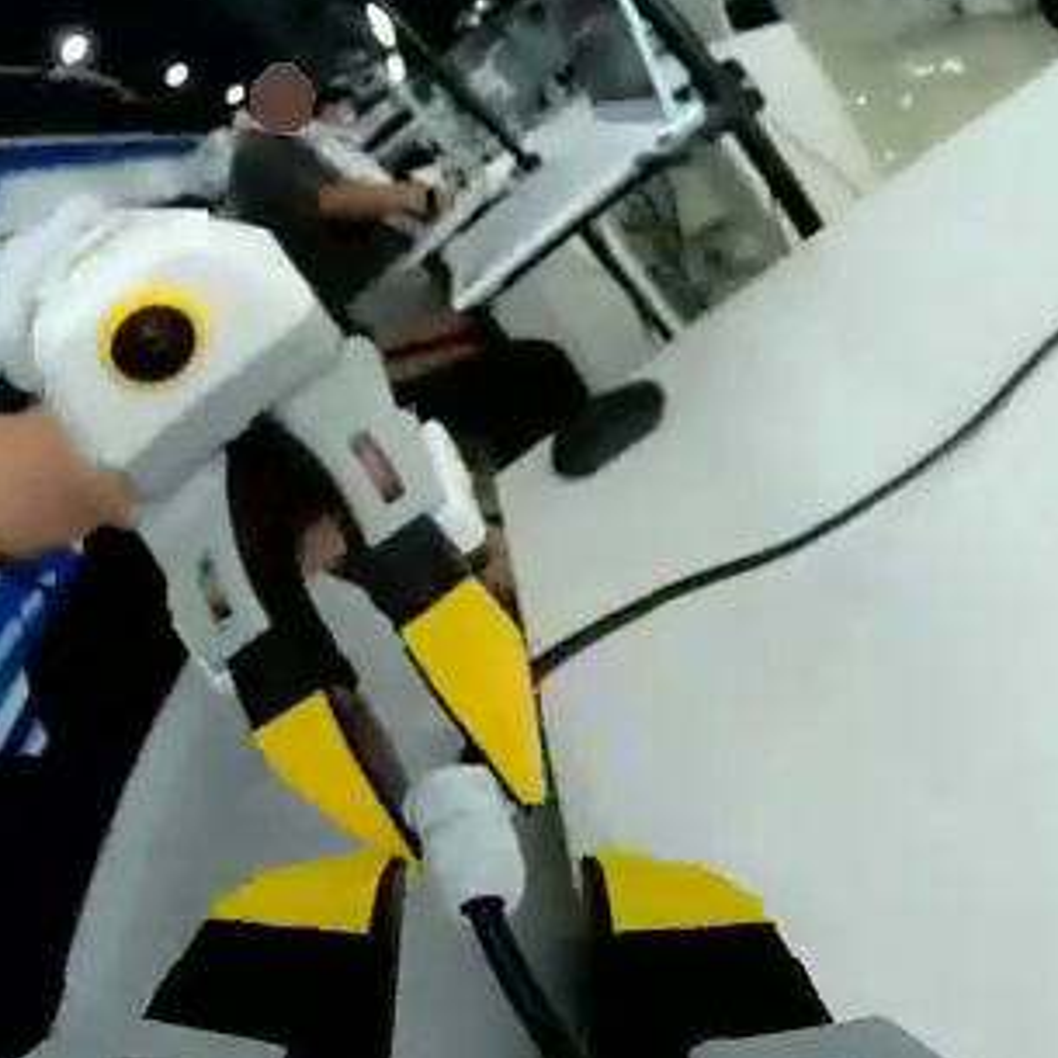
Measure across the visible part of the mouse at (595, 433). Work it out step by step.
Real size ~ 10.0 cm
Opposite edges: (552, 465), (661, 385)
Apparent size = sqrt((661 - 552)**2 + (465 - 385)**2) = 135 px
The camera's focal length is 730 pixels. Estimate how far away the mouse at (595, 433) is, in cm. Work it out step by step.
Distance = focal length * real size / apparent size = 730 * 10.0 / 135 = 54.1 cm
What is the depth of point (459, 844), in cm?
11.4
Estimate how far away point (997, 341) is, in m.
0.321
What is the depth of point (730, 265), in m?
2.381
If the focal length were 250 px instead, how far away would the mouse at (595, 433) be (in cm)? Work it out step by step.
Distance = focal length * real size / apparent size = 250 * 10.0 / 135 = 18.5 cm
